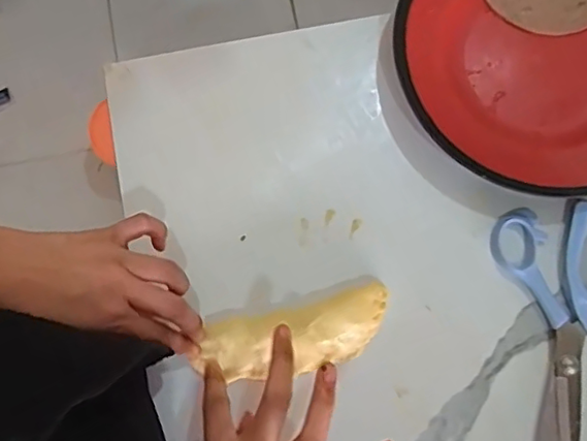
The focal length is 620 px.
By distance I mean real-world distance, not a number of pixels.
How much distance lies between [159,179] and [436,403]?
248 mm

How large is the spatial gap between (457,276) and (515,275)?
0.039m

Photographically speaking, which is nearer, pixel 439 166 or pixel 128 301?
pixel 128 301

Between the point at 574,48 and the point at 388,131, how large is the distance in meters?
0.155

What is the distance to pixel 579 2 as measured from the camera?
46.7cm

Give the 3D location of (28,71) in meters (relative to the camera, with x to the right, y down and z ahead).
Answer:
(-0.592, -0.331, 1.337)

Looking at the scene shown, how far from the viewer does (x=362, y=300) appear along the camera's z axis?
41.9 cm

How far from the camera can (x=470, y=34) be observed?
465mm

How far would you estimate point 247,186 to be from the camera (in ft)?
1.486

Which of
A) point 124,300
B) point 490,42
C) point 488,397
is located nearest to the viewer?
point 124,300

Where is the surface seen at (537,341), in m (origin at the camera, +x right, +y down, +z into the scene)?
(0.166, 0.082, 0.431)

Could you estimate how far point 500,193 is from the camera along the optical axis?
0.446 meters

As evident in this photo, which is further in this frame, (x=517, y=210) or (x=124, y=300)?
(x=517, y=210)

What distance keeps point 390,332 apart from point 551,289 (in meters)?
0.115

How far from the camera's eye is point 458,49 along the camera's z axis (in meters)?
0.461

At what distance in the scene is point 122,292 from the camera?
363mm

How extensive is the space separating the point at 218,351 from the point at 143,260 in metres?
0.084

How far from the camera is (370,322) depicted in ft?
1.380

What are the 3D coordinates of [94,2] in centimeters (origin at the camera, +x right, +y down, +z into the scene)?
(-45.8, -50.0, 137.7)

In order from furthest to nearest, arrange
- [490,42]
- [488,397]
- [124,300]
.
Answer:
1. [490,42]
2. [488,397]
3. [124,300]

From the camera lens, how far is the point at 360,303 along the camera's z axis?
16.48 inches

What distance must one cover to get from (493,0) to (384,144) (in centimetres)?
14.1

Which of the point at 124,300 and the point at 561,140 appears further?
the point at 561,140
